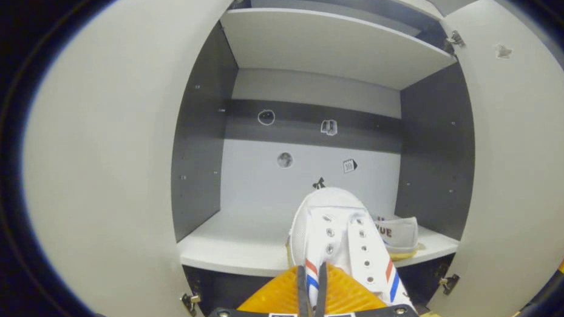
### How far away from the viewer does the spot at (461, 246) sit in centimeters?
~24.8 cm

### How far away from the viewer does the spot at (459, 159) sit in centimeters?
~31.4 cm

### How far away from the viewer does the spot at (412, 186) sit in centimeters?
~50.4 cm

### How far away from the viewer does the spot at (282, 101) sit in centimeters?
~59.7 cm

### How far away from the viewer does the spot at (366, 146) sit in centimeters?
~64.6 cm

### How far away from the viewer does the spot at (396, 125) sit in centimeters?
~65.4 cm

### Is it more than 100 cm from the camera to the spot at (239, 153)? Answer yes or no.
no

### How far is it from the spot at (396, 125) over to the spot at (412, 186) in centimeters?
~29.6 cm

